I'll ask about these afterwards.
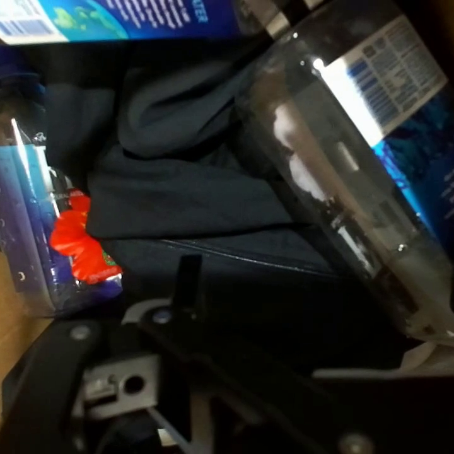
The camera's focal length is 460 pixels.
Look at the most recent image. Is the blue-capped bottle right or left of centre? left
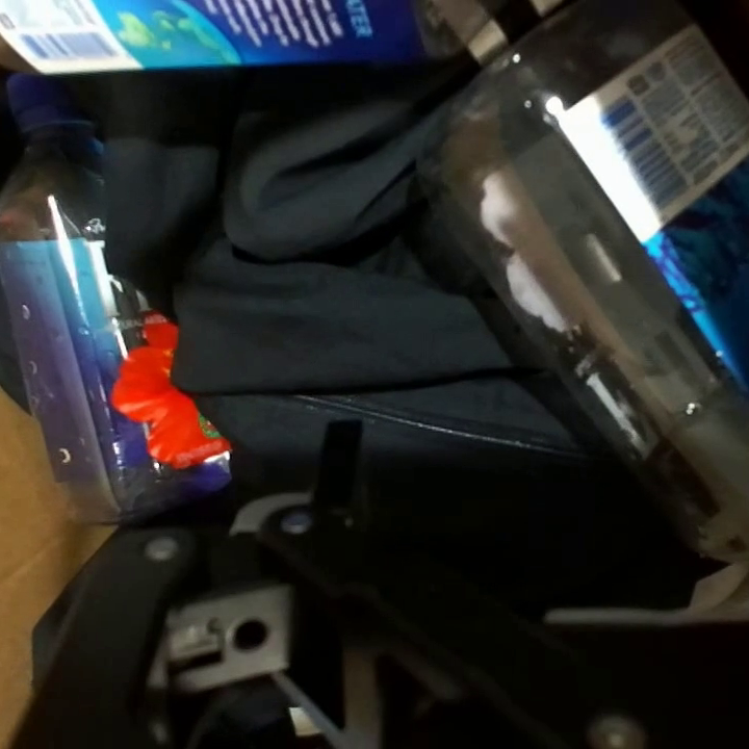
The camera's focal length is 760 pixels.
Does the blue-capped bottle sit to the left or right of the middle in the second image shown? left
